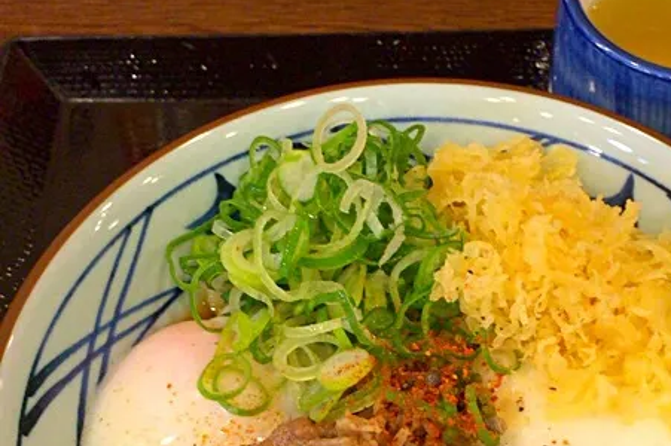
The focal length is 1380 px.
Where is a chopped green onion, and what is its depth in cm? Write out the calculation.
Pixel: (322, 269)
Opposite edges: (247, 412), (393, 124)
Size in pixels = √((393 - 247)² + (412 - 124)²) = 323 px
Real size ≈ 7.9 cm
Distance = focal length × real size / size in pixels = 1380 × 7.9 / 323 = 33.8 cm
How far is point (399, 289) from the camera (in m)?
0.34
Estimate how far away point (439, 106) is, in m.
0.36
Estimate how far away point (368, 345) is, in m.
0.33
